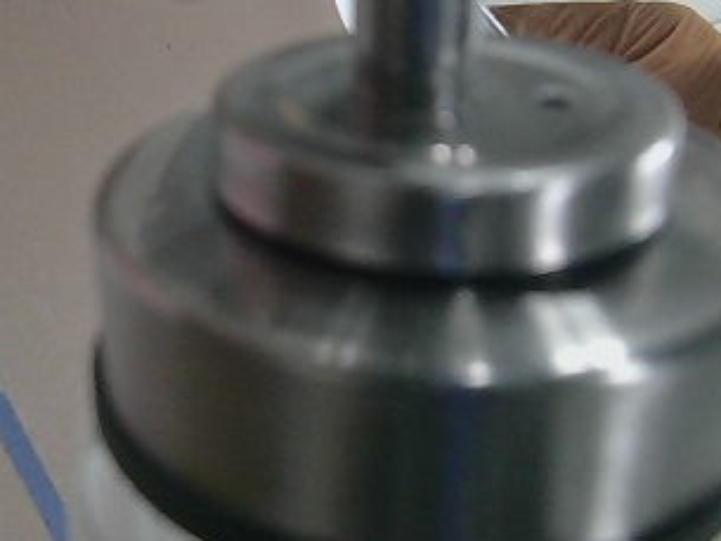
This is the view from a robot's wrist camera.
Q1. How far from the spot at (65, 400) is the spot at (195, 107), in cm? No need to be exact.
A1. Approximately 17 centimetres.

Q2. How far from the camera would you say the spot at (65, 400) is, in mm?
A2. The depth is 331 millimetres.

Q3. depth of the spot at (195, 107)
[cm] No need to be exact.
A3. Somewhere near 46 centimetres.

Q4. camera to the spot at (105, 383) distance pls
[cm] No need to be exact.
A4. The spot at (105, 383) sits about 30 centimetres away.

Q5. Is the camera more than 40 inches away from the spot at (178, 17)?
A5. No

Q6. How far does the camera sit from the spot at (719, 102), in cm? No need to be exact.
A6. 151 centimetres or so.

